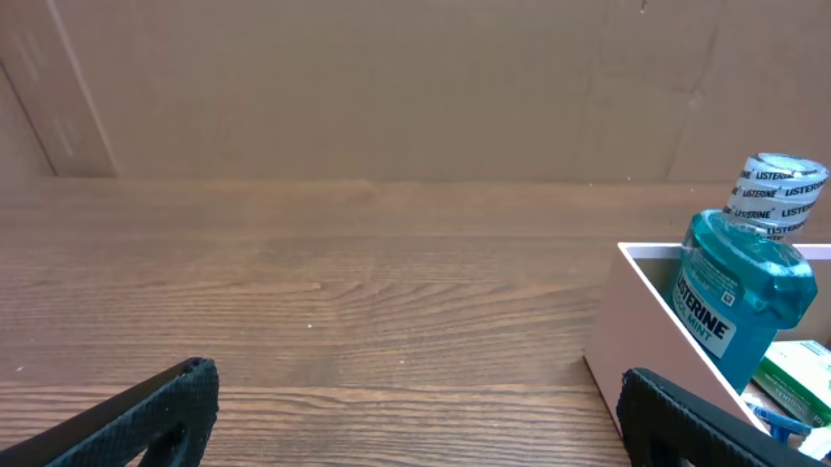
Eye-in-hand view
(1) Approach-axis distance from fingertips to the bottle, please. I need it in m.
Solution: That'd be 0.105 m.
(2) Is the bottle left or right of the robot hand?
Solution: I'd say right.
